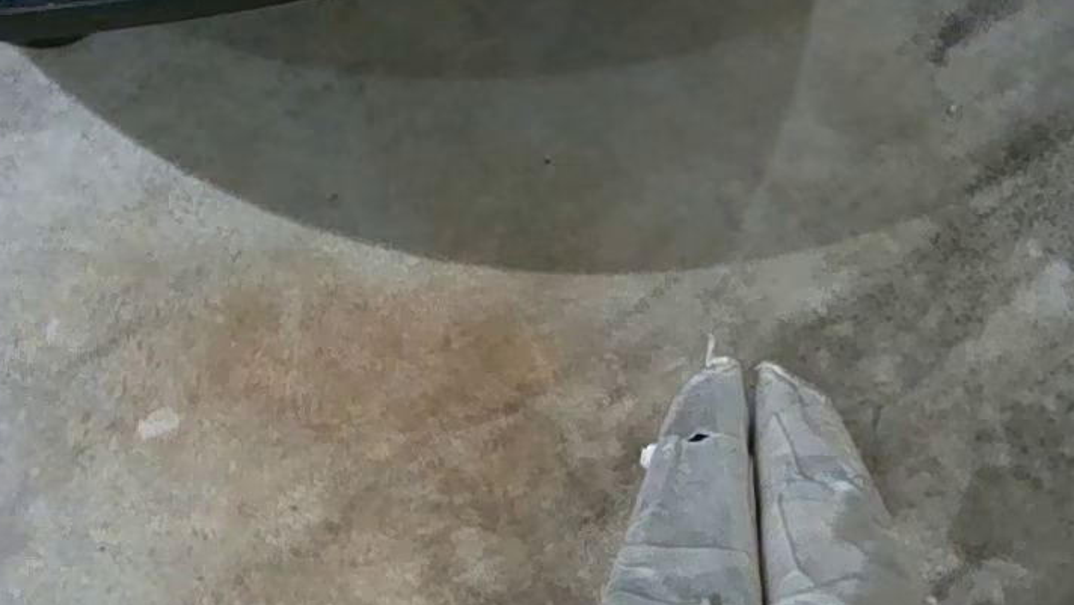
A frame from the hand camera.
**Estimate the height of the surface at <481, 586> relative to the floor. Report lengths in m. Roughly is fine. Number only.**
0.00

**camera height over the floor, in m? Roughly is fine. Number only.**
0.61

